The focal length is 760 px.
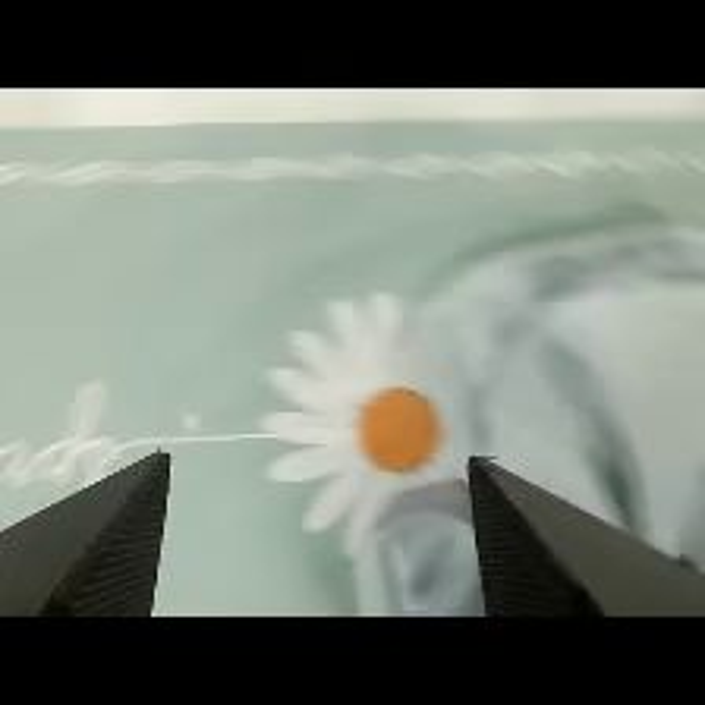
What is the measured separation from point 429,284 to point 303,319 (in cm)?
5.7

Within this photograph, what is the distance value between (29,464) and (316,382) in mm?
124

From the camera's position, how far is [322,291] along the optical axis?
1.058ft

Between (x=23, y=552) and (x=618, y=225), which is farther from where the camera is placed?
(x=618, y=225)

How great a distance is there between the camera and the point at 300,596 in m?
0.334

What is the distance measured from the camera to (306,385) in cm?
32.5

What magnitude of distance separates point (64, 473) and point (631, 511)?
255 millimetres

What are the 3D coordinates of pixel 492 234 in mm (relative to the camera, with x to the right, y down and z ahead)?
(72, -57, 331)

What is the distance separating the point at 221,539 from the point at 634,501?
7.50 inches

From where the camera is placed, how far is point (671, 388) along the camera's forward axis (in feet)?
1.147

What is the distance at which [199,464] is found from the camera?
32.3 centimetres

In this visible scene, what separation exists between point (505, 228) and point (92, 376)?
18.7 centimetres

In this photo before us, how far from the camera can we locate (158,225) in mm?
310

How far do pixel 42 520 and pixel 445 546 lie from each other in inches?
10.68

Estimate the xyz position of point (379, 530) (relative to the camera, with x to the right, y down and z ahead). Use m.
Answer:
(0.022, 0.074, 0.336)

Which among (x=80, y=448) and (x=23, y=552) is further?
(x=80, y=448)

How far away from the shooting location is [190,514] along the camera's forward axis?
0.324 meters

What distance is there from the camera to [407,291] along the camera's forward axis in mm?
328

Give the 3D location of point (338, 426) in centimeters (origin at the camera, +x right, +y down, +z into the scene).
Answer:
(0.4, 2.7, 32.9)

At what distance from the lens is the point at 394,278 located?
327 mm

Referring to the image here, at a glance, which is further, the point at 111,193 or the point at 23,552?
the point at 111,193
